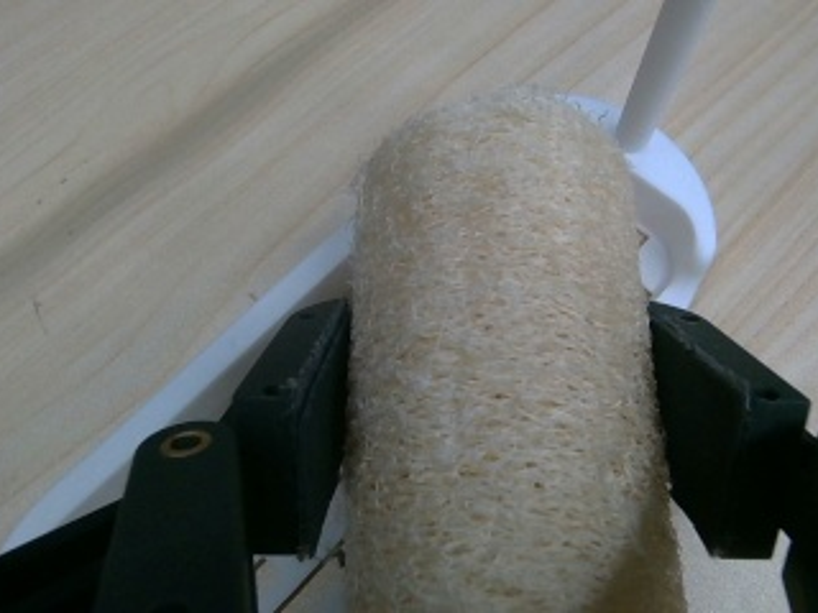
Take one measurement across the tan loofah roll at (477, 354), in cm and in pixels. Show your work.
Physical size: about 3.9 cm
Edges: (352, 359), (648, 349)
Apparent size = sqrt((648 - 352)^2 + (359 - 349)^2) = 296 px
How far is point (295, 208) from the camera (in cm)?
13.7
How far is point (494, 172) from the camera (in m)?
0.069
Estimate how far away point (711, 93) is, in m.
0.146
